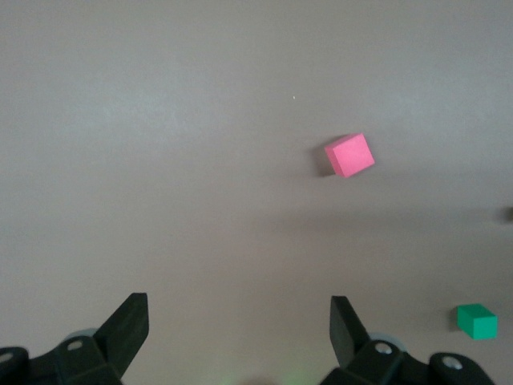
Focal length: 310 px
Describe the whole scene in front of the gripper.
A plain greyish surface fills most of the view, with a pink cube right of centre and a green cube near the lower right. Two dark gripper fingers reach in from the bottom edge, and a small dark shadow shows at the right edge.
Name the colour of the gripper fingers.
The gripper fingers are black.
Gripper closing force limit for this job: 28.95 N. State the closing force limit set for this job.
28.95 N
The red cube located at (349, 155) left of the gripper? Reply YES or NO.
NO
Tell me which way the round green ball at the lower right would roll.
The green object at the lower right is a cube, not a ball.
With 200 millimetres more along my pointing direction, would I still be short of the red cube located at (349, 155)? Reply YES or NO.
YES
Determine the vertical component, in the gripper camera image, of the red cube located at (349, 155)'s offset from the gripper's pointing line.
Up: 100 millimetres
